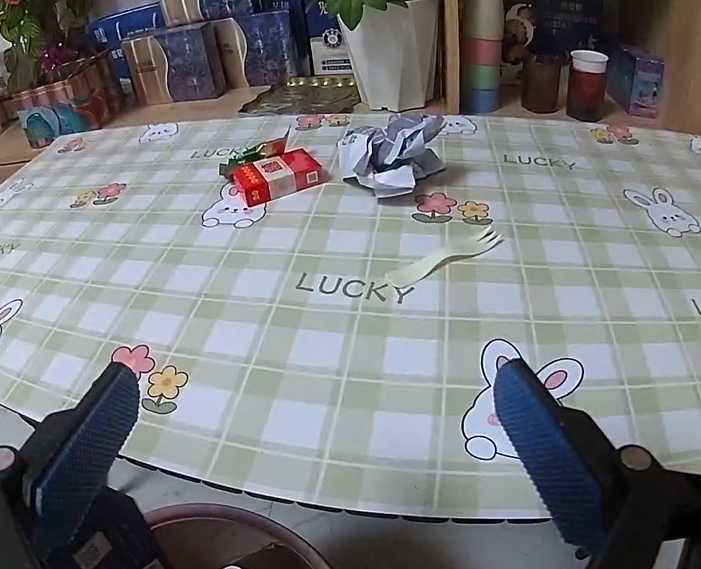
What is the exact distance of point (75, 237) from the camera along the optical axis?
0.446 metres

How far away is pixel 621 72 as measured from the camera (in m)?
0.662

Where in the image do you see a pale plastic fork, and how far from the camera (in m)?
(443,255), 0.375 m

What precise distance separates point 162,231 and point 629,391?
45.0 centimetres

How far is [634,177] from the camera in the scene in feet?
1.507

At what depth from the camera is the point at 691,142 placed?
20.54 inches

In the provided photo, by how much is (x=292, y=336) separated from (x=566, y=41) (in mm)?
847

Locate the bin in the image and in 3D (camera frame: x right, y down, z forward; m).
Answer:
(319, 566), at (-0.022, 0.244, 0.328)

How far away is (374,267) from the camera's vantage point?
0.375 metres

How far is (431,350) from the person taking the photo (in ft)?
1.000

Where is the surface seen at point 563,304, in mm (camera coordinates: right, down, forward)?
(169, 19, 325)

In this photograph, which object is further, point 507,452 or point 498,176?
point 498,176

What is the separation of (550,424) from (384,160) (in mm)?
374

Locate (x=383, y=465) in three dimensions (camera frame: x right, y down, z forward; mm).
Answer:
(20, 106, 244)

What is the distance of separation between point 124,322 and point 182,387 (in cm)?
9.6

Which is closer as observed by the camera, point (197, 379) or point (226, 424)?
point (226, 424)

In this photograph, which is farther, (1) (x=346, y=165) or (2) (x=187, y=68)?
(2) (x=187, y=68)

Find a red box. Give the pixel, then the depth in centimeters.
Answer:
(278, 174), 45.9 centimeters

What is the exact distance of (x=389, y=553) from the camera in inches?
24.45

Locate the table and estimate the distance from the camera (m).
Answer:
(389, 330), 0.323 m

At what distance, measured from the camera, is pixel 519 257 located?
0.369 meters
